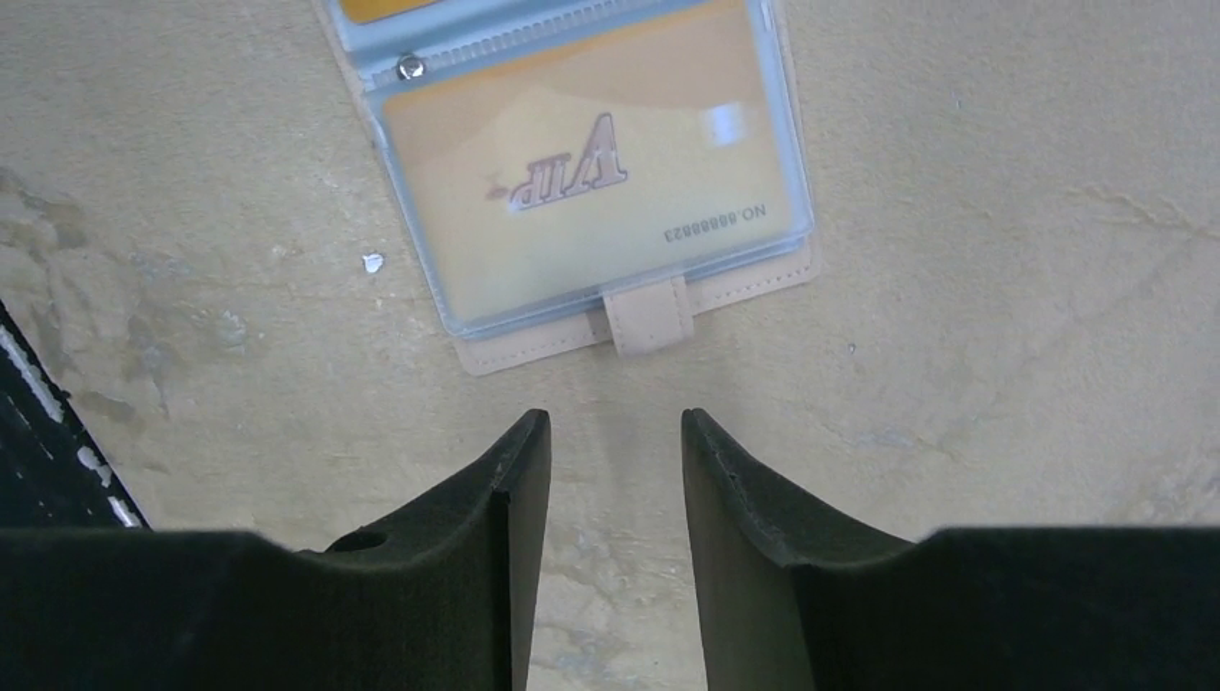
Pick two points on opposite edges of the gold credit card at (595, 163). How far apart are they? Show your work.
Real span ~ 9.5 cm
Edge pixels: (415, 216), (770, 112)
Span in the image = sqrt((770 - 415)**2 + (216 - 112)**2) = 370 px
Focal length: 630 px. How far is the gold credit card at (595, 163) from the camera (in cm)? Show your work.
Depth = focal length * real span / span in the image = 630 * 9.5 / 370 = 16.2 cm
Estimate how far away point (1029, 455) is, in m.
0.209
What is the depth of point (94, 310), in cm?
16.5
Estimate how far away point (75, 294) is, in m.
0.163
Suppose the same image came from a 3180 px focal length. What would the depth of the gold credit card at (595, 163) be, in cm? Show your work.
Depth = focal length * real span / span in the image = 3180 * 9.5 / 370 = 81.6 cm
